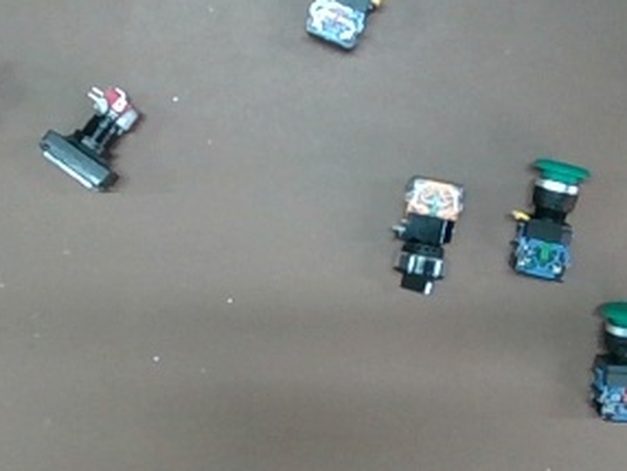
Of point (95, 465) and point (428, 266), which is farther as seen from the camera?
point (95, 465)

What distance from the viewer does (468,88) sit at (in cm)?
57.5

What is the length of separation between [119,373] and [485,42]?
34.3 cm

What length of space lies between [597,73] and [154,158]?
1.007 ft

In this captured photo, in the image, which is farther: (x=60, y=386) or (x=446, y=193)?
(x=60, y=386)

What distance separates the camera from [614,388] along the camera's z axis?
56.7 centimetres

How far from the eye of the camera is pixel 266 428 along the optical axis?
0.605 m

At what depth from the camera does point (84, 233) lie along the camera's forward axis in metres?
0.593

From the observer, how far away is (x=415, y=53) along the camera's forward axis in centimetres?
57.3

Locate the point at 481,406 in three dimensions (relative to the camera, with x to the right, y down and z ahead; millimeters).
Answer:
(118, 120, 598)

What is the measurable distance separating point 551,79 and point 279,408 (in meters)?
0.295

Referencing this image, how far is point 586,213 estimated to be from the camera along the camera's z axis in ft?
1.907

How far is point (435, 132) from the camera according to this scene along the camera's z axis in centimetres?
57.8

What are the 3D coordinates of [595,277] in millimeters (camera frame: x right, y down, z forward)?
(194, 29, 586)

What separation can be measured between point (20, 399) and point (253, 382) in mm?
168

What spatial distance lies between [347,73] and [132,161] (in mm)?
160

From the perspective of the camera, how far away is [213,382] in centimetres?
60.2

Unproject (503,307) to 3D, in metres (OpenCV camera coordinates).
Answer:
(0.131, 0.050, 0.590)

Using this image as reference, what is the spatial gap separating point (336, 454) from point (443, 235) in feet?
0.576

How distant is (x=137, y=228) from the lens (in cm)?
59.2
